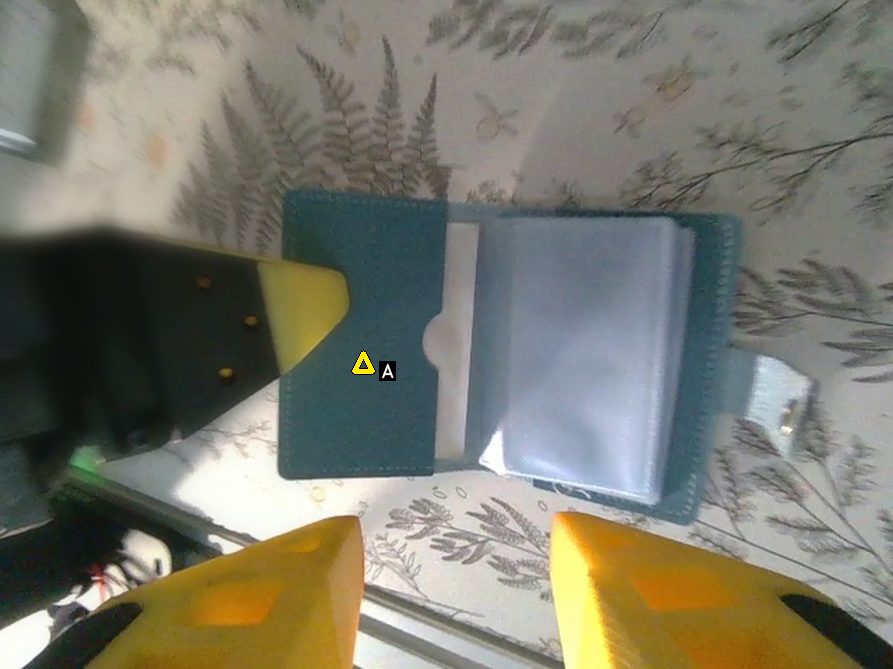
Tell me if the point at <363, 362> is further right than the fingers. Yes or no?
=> No.
